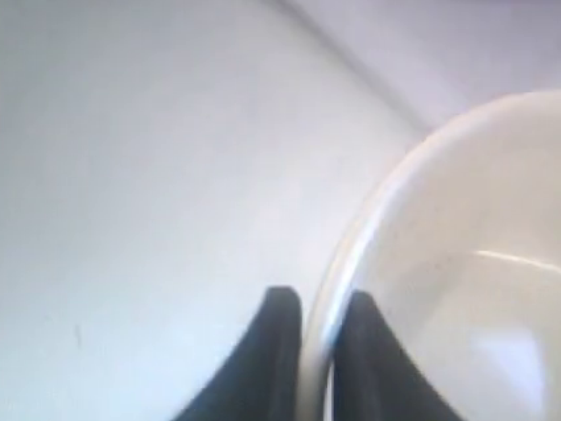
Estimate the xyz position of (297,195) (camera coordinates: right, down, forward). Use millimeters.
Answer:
(7, -6, 275)

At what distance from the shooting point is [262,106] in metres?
0.280

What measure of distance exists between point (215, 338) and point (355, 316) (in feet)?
0.510

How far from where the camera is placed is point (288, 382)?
8.6 cm

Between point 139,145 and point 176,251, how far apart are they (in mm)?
46

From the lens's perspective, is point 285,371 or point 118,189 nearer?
point 285,371

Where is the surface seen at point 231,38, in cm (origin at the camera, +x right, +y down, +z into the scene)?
(-2.2, -7.6, 28.5)

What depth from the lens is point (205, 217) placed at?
0.866 ft

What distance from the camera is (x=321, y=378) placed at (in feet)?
0.336

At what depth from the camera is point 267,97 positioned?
0.281m

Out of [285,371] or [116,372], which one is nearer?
[285,371]

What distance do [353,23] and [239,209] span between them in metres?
0.108

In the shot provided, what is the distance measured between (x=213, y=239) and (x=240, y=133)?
1.84 inches

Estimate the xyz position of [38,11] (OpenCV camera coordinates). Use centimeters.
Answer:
(-9.8, -8.1, 26.8)

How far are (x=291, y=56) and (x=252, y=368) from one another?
22.0 centimetres

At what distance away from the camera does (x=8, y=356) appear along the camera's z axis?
0.782ft

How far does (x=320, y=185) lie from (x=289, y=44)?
0.069 meters

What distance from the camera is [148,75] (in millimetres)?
273

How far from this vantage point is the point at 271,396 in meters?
0.083

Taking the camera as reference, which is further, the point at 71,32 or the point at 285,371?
the point at 71,32

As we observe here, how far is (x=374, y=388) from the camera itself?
8.5 centimetres
